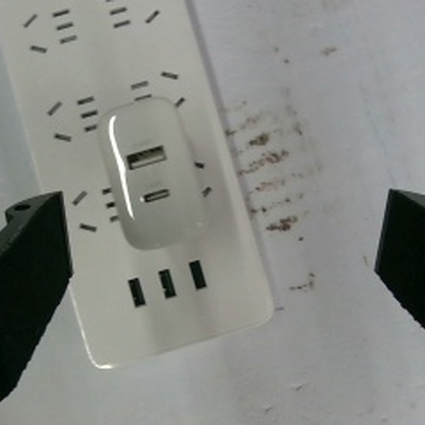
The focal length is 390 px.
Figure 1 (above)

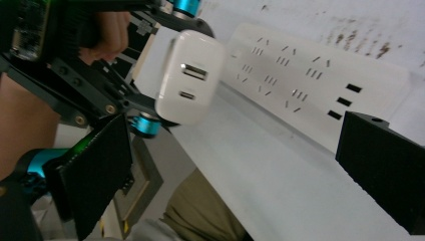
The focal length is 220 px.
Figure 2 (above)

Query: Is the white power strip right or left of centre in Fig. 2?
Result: right
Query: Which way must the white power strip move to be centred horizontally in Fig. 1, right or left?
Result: right
